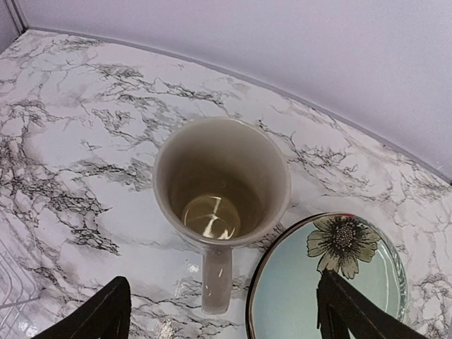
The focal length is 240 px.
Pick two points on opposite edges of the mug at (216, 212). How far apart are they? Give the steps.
True span ≈ 8.0 cm
Edges: (176, 230), (289, 182)
Apparent span = √((289 − 176)² + (230 − 182)²) = 123 px
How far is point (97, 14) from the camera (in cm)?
38.4
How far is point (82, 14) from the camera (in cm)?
39.1
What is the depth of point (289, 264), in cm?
22.8
